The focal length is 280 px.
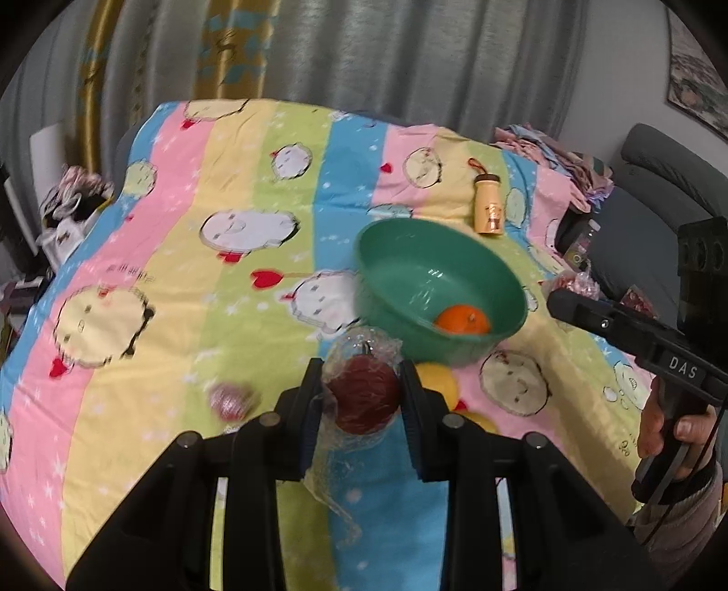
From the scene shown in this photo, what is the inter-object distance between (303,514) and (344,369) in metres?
0.14

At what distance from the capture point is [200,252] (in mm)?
349

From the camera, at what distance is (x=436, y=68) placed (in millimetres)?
762

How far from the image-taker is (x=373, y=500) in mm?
165

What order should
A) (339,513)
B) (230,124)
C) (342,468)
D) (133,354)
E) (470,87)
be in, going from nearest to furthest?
(339,513) → (342,468) → (133,354) → (230,124) → (470,87)

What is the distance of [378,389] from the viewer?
100 mm

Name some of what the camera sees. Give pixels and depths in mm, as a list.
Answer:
- green plastic bowl (391, 254): 369 mm
- striped cartoon-print bedspread (183, 282): 296 mm

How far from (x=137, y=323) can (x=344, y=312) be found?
245mm

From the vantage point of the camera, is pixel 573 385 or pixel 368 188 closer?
pixel 573 385

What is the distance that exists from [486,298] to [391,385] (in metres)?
0.29

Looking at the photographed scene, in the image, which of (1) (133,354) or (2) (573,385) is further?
(2) (573,385)

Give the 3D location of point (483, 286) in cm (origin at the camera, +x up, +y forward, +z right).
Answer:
(1.5, 35.9, 16.2)

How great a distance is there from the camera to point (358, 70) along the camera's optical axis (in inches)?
28.12

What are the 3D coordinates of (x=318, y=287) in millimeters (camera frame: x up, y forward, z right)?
(12, 341, -58)

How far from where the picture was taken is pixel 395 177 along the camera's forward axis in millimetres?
536

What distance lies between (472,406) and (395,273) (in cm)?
20.1

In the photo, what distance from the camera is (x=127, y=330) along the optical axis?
0.22 metres

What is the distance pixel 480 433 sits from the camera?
6.9cm
